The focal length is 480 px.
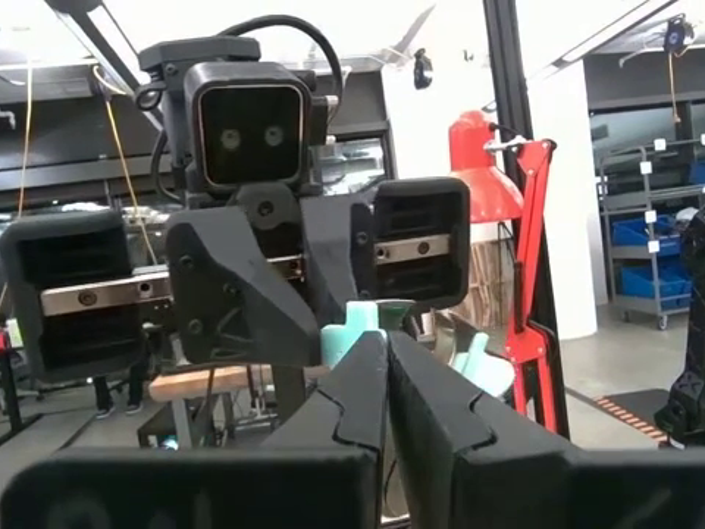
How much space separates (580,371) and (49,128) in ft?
17.749

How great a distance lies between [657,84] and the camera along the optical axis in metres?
5.215

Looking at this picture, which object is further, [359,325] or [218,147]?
[218,147]

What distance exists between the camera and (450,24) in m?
4.367

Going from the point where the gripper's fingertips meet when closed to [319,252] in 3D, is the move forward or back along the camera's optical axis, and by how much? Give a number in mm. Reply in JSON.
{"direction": "forward", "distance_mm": 62}

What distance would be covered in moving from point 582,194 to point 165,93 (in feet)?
16.043

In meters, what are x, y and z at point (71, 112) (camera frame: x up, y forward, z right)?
(1.540, 4.742, -2.850)

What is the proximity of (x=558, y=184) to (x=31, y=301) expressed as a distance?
4840 mm

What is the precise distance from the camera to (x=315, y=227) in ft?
0.598

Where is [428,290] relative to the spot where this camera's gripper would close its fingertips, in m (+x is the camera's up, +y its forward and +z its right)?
(0.008, 0.122, 0.029)

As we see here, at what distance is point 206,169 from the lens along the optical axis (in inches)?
8.03

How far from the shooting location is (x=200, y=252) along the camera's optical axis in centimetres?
16.9

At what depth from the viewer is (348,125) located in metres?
5.275

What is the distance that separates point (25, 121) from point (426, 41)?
161.32 inches

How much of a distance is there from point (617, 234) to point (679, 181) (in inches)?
33.55

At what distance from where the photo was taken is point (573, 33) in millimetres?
3453

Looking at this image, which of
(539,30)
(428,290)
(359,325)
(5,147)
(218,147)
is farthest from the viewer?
(5,147)

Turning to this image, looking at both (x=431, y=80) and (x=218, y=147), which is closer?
(x=218, y=147)

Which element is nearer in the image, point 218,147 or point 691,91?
point 218,147

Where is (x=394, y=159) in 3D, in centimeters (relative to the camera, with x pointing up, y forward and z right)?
(112.9, 514.5, 44.9)

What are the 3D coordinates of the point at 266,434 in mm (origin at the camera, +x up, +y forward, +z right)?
(-994, 2764, -504)

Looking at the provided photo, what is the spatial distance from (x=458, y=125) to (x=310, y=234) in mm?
463

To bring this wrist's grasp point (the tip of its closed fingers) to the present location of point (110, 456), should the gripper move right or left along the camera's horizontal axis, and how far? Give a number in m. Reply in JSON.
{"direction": "left", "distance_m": 0.026}

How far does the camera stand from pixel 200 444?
1953mm

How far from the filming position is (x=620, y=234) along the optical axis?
4943mm

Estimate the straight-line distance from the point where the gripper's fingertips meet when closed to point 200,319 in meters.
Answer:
0.091

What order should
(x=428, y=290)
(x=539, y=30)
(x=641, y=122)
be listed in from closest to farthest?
(x=428, y=290), (x=539, y=30), (x=641, y=122)
